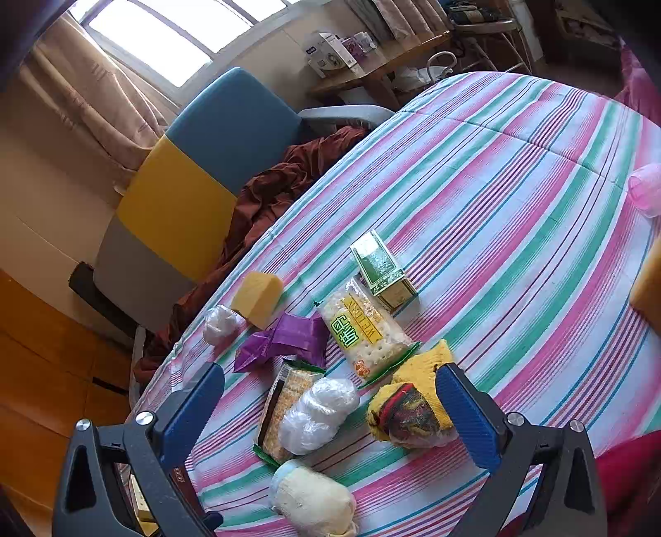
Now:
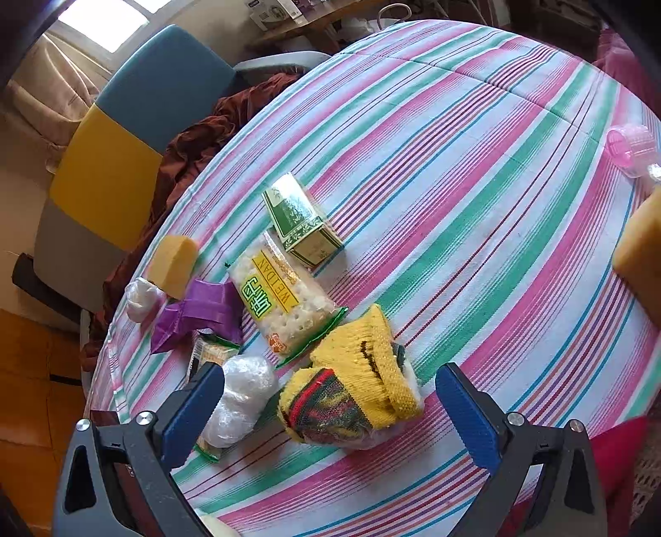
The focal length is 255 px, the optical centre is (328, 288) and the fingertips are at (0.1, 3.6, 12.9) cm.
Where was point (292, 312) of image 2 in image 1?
[376, 344]
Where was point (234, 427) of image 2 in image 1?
[317, 436]
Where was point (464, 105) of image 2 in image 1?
[512, 168]
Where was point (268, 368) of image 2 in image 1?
[354, 388]
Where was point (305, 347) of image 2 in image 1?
[385, 372]
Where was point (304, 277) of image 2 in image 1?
[386, 317]
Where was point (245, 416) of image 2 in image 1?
[329, 427]
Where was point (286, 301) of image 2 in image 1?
[371, 335]
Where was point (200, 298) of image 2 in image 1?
[289, 328]
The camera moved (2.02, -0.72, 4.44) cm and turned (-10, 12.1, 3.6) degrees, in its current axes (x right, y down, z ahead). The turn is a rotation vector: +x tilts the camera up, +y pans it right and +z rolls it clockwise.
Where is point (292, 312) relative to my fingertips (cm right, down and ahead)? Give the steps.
In image 1: (376, 344)
Lens distortion: too large to triangulate
Depth ≈ 15.9 cm
Right of the camera = (x − centre x) × depth / focal length = (292 − 328) × 15.9 / 255 = -2.2 cm
Down from the camera = (y − centre y) × depth / focal length = (312 − 288) × 15.9 / 255 = 1.5 cm
From the fingertips = (right, down, depth) − fingertips = (-2.2, 1.5, 15.9) − (0.1, 3.6, 12.9) = (-2.3, -2.1, 3.0) cm
If I closed now, would that point be between the fingertips? no
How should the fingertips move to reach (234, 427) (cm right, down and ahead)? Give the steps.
In image 1: (317, 436)
Lens distortion: too large to triangulate
Depth ≈ 13.8 cm
Right of the camera ≈ -6.1 cm
Down from the camera ≈ 8.9 cm
From the fingertips = (right, down, depth) − fingertips = (-6.1, 8.9, 13.8) − (0.1, 3.6, 12.9) = (-6.2, 5.3, 0.9) cm
If I closed now, would that point be between the fingertips? no
